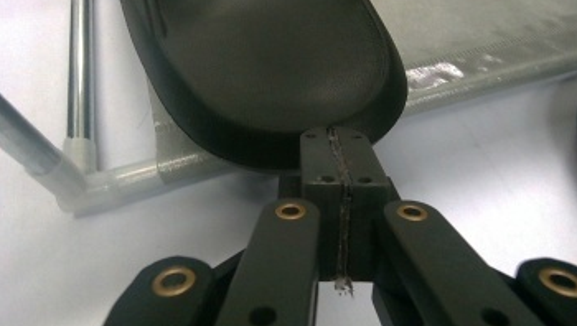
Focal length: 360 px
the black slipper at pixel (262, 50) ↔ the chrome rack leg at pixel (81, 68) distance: 9.5 centimetres
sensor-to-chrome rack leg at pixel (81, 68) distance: 17.0 centimetres
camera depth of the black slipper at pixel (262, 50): 13.0 centimetres
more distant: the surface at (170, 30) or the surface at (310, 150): The surface at (170, 30)
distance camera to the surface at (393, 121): 11.9 centimetres
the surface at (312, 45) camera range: 13.1 centimetres
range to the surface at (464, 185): 13.5 centimetres
